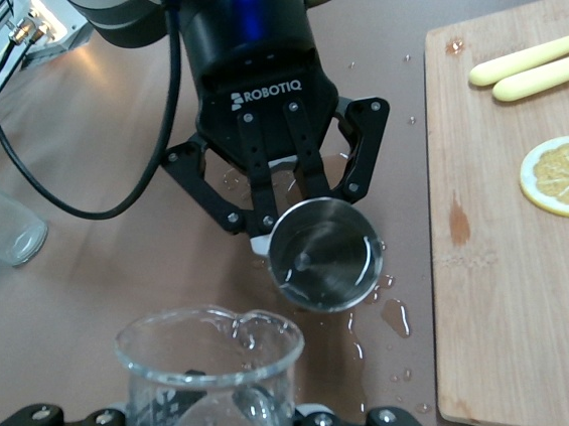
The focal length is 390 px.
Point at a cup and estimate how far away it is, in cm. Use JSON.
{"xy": [209, 413], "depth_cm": 9.8}
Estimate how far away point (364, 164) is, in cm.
20.3
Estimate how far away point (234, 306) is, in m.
0.318
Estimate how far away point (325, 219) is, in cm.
17.9
